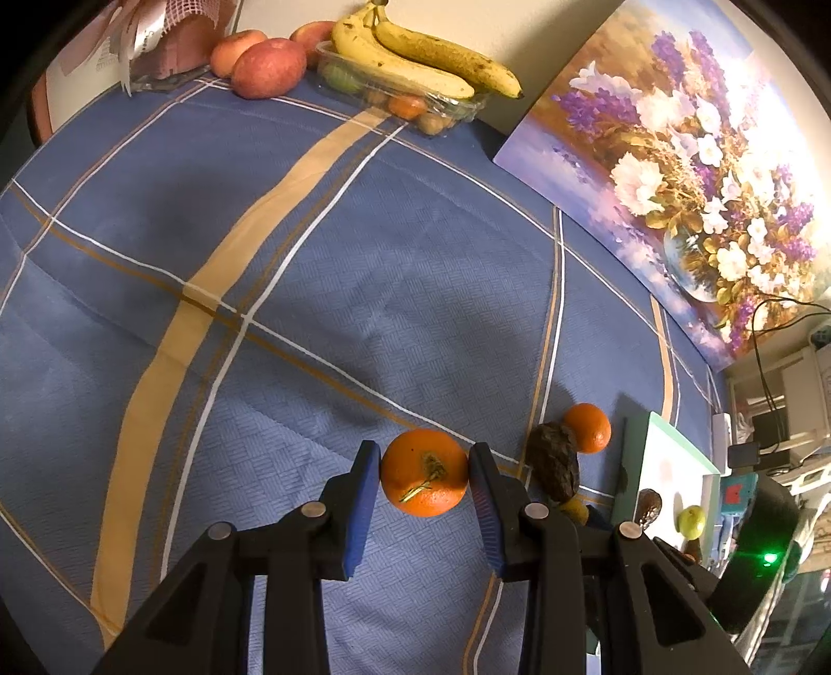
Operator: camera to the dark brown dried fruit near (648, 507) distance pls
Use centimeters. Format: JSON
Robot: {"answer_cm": 20.9}
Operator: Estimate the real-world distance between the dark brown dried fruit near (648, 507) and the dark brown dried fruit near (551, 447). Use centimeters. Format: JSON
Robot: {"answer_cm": 14.5}
